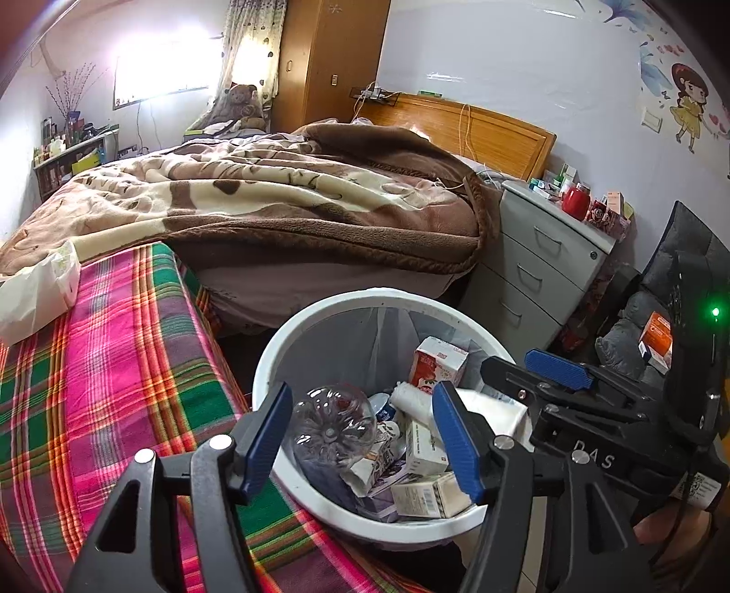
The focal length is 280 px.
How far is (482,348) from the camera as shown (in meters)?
0.276

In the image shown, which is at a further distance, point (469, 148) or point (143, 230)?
point (469, 148)

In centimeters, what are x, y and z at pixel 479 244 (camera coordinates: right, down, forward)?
(30.4, -18.2, 66.4)

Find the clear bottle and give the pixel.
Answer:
(333, 424)

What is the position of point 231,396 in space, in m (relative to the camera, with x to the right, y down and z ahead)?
(-0.101, 0.063, 0.196)

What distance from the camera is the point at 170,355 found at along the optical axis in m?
0.200

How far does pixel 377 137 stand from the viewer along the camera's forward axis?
0.920m

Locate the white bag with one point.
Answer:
(37, 288)

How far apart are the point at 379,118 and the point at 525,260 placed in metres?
1.416

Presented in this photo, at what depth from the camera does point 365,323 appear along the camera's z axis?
0.990 ft

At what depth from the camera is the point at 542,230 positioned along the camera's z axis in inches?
26.62

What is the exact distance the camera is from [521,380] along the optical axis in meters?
0.136

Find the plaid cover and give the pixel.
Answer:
[114, 388]

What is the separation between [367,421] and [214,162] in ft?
2.716

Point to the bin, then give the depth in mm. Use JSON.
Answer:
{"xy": [274, 361], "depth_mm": 213}

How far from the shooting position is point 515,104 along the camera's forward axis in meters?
0.909

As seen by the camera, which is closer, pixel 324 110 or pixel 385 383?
pixel 385 383

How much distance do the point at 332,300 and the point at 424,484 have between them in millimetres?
187

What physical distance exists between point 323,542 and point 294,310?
0.438 m

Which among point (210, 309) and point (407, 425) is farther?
point (210, 309)

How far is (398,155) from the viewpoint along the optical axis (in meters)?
0.929
